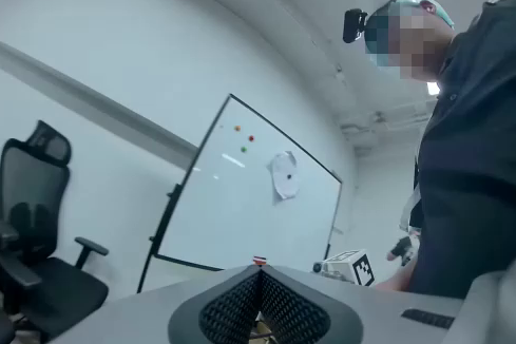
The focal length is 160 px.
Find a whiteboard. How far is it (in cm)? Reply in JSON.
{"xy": [230, 217], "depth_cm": 83.1}
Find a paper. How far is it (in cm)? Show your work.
Location: (284, 165)
Endpoints: (281, 153), (289, 198)
Apparent size = √((289 − 281)² + (198 − 153)²) = 46 px
Real size ≈ 30.6 cm
Depth = focal length × real size ÷ apparent size = 160 × 30.6 ÷ 46 = 106.4 cm
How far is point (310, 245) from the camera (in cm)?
123.9
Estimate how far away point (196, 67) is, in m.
1.053
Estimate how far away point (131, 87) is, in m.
0.778
